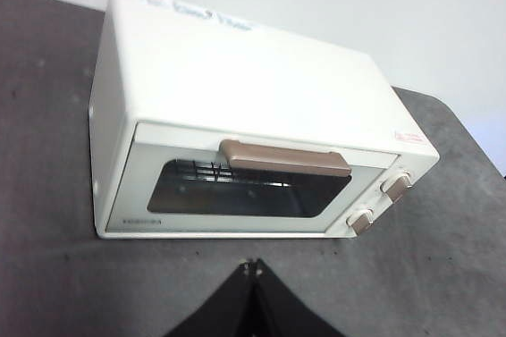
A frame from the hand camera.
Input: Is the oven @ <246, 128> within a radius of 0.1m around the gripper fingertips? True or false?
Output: false
